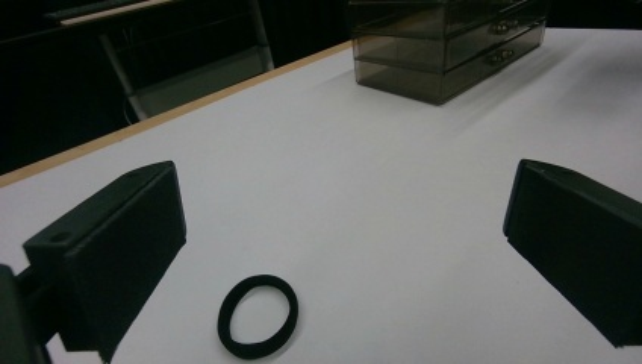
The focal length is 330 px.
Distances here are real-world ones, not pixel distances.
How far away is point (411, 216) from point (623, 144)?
0.187 metres

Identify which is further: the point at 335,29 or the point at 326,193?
the point at 335,29

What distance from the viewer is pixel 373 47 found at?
39.2 cm

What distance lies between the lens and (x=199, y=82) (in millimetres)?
1674

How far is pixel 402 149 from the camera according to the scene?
0.999 ft

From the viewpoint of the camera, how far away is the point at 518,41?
0.412m

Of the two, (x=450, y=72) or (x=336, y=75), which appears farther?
(x=336, y=75)

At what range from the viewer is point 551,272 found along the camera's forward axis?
7.9cm

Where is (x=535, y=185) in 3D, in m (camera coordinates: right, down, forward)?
(0.053, 0.001, 0.081)

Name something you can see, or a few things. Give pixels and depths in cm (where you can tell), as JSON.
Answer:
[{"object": "ring", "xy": [259, 317]}, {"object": "drawer box", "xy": [445, 46], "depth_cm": 32.3}]

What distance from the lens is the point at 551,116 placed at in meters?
0.311

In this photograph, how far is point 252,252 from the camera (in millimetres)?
228

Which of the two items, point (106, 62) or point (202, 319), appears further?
point (106, 62)

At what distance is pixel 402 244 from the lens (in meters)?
0.213

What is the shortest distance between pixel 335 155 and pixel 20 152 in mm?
1773

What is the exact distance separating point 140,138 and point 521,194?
442mm

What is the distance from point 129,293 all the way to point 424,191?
219 millimetres

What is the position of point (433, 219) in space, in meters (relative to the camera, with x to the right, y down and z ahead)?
(0.078, 0.025, 0.227)
